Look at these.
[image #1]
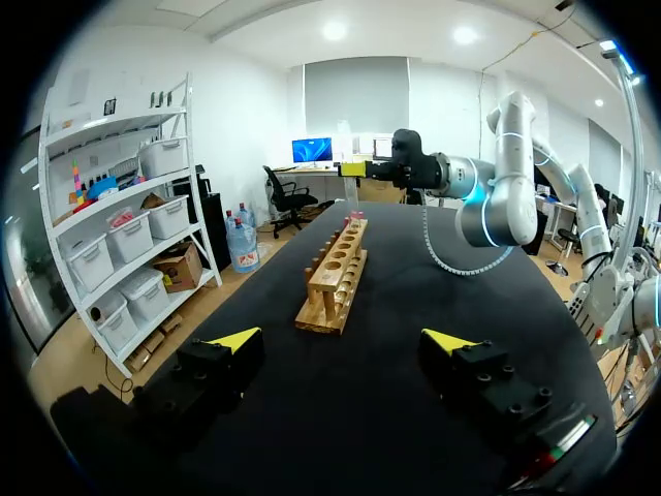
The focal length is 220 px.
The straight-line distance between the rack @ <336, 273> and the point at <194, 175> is 5.0 feet.
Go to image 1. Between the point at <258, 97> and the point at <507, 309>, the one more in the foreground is the point at <507, 309>.
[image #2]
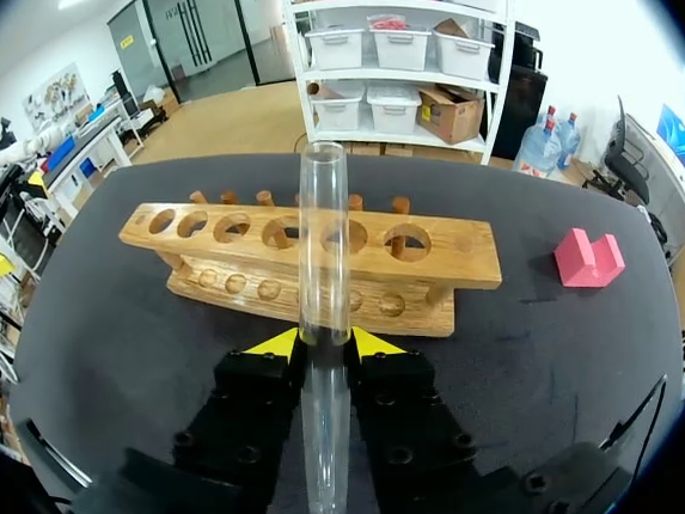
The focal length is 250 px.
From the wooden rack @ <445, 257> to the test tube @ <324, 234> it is 0.2 feet.
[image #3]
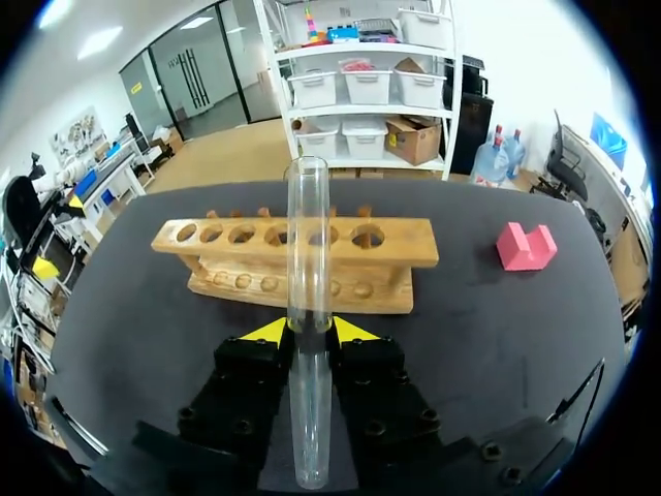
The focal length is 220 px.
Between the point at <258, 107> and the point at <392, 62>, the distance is 7.7 feet.
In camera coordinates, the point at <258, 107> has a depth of 9.4 feet.
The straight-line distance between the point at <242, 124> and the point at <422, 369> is 12.3 feet.
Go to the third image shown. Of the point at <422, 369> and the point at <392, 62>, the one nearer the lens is the point at <422, 369>.
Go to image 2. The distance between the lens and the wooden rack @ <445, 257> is 0.3 feet.
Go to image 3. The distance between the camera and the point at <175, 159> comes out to 8.9 feet.
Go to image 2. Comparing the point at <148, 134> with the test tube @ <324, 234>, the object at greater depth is the point at <148, 134>.
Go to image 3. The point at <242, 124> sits 10.0 feet from the camera.
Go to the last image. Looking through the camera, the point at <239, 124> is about 10.0 feet away.
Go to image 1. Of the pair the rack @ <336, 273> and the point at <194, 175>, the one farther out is the point at <194, 175>.
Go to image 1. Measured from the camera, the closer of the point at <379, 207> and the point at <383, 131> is the point at <379, 207>.
